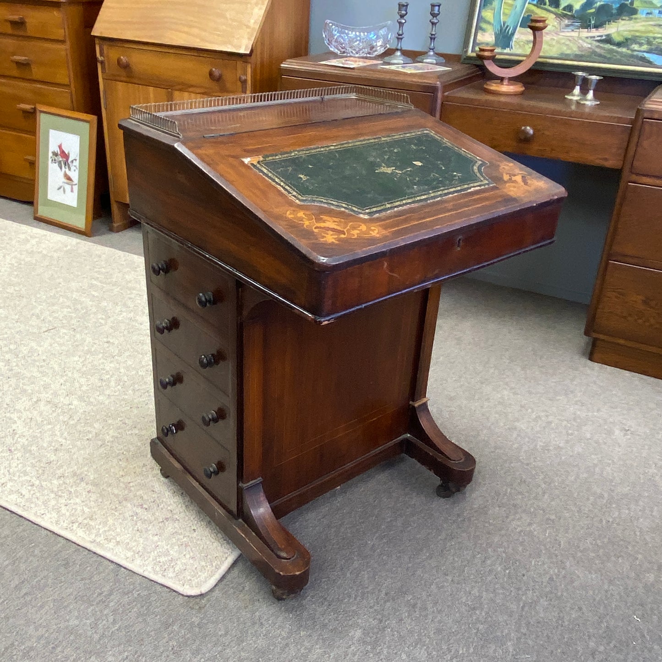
depth at the crystal glass bowl - 3.1m.
sensor-to-stack of drawers @ [193, 362] distance - 2.0m.
lens-to-spot at [434, 42] distance - 3.2m.
more remote of the spot at [482, 280] and the spot at [331, 272] - The spot at [482, 280].
measured distance the stack of drawers @ [193, 362] to the crystal glass bowl @ [358, 39] - 1.5m.
camera range to the spot at [4, 340] - 2.8m.
